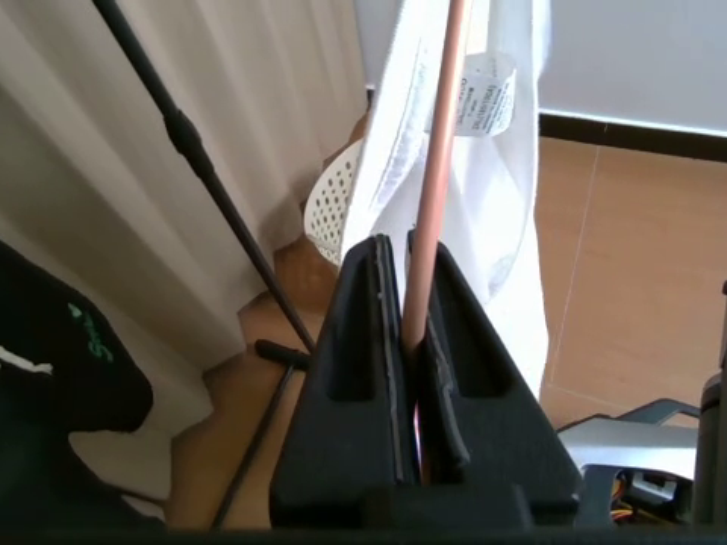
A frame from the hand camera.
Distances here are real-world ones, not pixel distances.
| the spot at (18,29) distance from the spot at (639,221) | 1386 mm |
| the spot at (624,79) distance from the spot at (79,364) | 1395 mm |
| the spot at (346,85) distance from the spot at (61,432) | 1281 mm |
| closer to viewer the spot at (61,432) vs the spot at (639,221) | the spot at (61,432) |
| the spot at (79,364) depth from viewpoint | 555 mm |
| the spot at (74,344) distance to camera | 564 mm |
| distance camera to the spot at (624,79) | 1301 mm |
